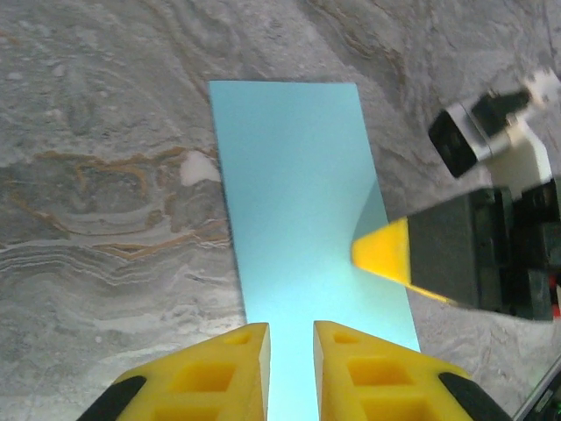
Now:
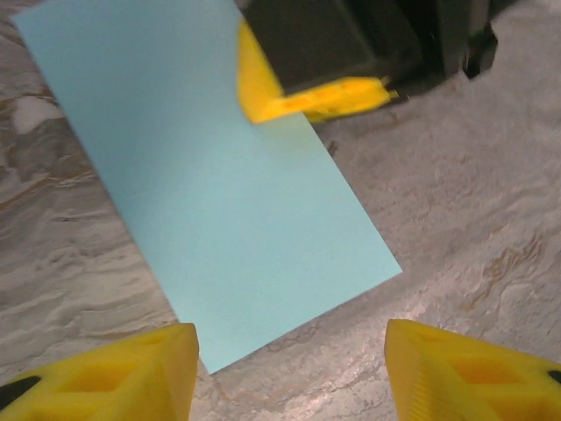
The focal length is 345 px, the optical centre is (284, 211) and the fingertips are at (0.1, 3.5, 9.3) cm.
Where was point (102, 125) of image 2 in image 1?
[252, 206]
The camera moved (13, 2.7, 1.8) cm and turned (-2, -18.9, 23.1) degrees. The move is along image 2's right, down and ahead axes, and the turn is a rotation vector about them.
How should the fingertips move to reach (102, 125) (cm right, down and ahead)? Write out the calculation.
Same point in image 1: (252, 206)
Lens distortion: small
With the camera's turn undone = (252, 206) rotated by (2, 18.9, -23.1) degrees = (362, 184)
Shift in x = 362 - 102 = 260 px
Pixels from centre = 362 - 284 = 78 px
Depth = (focal length * move right - pixels from centre * move ahead) / shift = (345 * 13 - 78 * 1.8) / 260 = (4485 - 140.4) / 260 = 4344.6 / 260 = 16.7 cm
Right of the camera = (x - centre x) * depth / focal length = (102 - 284) * 16.7 / 345 = -8.8 cm
Down from the camera = (y - centre y) * depth / focal length = (125 - 211) * 16.7 / 345 = -4.2 cm
From the fingertips = (right, down, depth) - fingertips = (-8.8, -4.2, 16.7) - (0.1, 3.5, 9.3) = (-8.9, -7.7, 7.4) cm
If I closed now, would that point be between the fingertips? no
